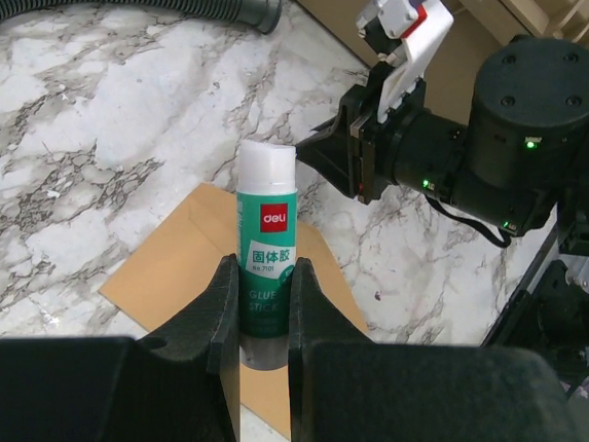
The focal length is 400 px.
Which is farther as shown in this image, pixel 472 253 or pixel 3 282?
pixel 472 253

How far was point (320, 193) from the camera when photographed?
1.417 feet

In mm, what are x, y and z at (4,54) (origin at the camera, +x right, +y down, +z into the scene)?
(-237, -136, 322)

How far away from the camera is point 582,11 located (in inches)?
13.62

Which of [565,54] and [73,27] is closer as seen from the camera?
[565,54]

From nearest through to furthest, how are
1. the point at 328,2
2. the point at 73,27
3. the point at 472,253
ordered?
the point at 73,27 → the point at 328,2 → the point at 472,253

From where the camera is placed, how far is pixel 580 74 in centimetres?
19.0

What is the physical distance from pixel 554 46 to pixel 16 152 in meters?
0.366

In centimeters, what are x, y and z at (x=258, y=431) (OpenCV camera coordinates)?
(-3.1, 18.0, 34.4)

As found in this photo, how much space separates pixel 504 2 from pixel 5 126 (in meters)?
0.428

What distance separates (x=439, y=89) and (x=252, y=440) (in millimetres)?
421

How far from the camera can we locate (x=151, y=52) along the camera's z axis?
1.252ft

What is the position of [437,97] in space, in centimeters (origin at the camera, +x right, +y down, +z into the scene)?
(17.2, -15.0, 48.5)

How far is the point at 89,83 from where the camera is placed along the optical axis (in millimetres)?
348

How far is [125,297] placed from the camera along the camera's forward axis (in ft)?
1.049

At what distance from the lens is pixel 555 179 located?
229 mm

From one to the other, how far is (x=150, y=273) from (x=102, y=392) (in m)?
0.316

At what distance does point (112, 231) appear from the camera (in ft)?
1.077

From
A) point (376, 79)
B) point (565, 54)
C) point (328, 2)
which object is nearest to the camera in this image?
point (565, 54)

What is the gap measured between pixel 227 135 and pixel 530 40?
26.9 cm

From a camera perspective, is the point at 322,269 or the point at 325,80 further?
the point at 325,80

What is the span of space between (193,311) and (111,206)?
0.899 feet

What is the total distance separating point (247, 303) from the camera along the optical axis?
112 mm
